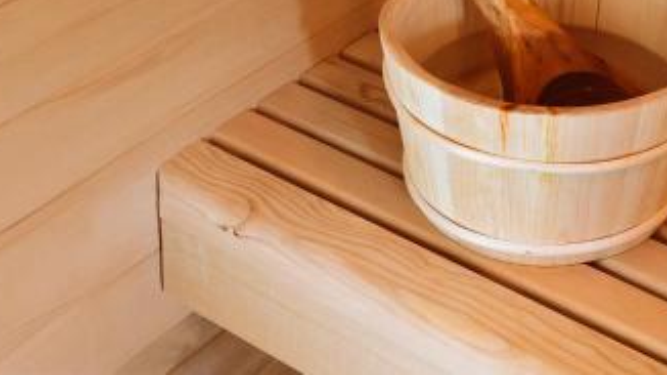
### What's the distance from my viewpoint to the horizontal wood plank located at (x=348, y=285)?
approximately 1.56 m

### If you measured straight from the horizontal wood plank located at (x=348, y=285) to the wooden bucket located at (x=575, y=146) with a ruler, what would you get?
approximately 0.21 m

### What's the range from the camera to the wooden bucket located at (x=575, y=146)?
approximately 1.47 m

